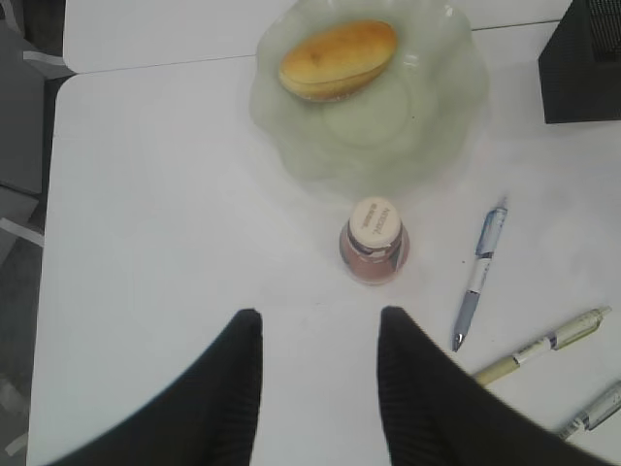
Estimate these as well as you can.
1. How far away does the spot at (124, 126) sit from the point where this was shot?
A. 0.343 meters
B. 0.524 meters
B.
2. Please tell me the depth of the coffee bottle at (375, 242) as seen from the camera.
A. 0.975 meters
B. 0.540 meters
C. 0.166 meters
D. 0.299 meters
D.
3. For my depth test, please say which of the spot at (194, 332) and the spot at (21, 425) is the farther object.
A. the spot at (21, 425)
B. the spot at (194, 332)
A.
4. What distance separates the spot at (585, 357) from the camera?
A. 0.835 meters
B. 0.413 meters
B.
5. Is the spot at (16, 289) nearer than 3 meters to the camera or not?
A. Yes
B. No
A.
6. Estimate the true distance between the spot at (16, 289) and the coffee bottle at (375, 242).
A. 2.818 meters
B. 0.615 meters
C. 1.316 meters
C.
7. Please tell me the depth of the spot at (351, 343) as seen from the camera.
A. 0.225 meters
B. 0.440 meters
B.
8. Work out how far the spot at (393, 375) is from the camera's viewpoint.
A. 0.101 meters
B. 0.211 meters
A.
